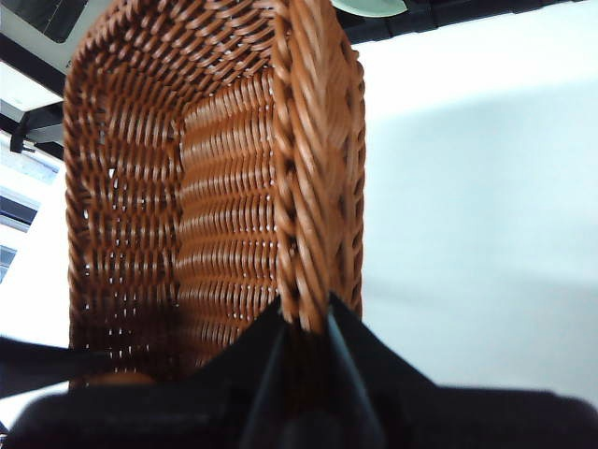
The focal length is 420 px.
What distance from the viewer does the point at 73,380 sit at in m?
0.221

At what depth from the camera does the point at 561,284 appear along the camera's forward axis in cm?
27.9

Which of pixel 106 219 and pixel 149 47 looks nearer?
pixel 149 47

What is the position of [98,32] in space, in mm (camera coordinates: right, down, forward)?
(-107, -99, 218)

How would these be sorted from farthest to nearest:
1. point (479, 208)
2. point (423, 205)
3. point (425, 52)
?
point (425, 52) → point (423, 205) → point (479, 208)

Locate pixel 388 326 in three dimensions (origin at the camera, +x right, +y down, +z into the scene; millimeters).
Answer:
(65, 83, 335)

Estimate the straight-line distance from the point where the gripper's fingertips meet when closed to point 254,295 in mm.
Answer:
78

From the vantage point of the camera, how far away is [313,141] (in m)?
0.113

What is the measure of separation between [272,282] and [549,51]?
31.8cm

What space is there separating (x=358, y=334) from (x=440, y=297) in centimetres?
23.9

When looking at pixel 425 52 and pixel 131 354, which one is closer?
pixel 131 354

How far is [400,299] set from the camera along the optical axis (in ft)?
1.109

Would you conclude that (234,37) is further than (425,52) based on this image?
No

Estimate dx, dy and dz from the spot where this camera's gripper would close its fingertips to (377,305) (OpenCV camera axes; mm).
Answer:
(59, 42, 214)

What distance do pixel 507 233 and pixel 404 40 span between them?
0.844ft

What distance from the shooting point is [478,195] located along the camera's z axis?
1.105 feet

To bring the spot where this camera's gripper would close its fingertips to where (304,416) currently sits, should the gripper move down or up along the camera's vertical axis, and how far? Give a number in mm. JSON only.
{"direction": "down", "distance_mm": 20}

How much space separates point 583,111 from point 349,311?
300mm

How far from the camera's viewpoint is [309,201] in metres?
0.111

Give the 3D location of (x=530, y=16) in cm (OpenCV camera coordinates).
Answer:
(20.0, -18.5, 37.8)

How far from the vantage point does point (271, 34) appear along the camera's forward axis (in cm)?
20.1

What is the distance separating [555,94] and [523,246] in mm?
131

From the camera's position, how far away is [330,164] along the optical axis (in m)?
0.117

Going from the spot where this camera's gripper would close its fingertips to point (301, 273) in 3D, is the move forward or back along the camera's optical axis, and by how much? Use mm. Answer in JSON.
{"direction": "back", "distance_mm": 22}

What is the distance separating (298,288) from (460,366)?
22.8 cm

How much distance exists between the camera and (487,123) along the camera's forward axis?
0.359 metres

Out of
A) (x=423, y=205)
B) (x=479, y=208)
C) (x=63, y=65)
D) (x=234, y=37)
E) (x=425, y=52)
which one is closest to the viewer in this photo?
(x=234, y=37)
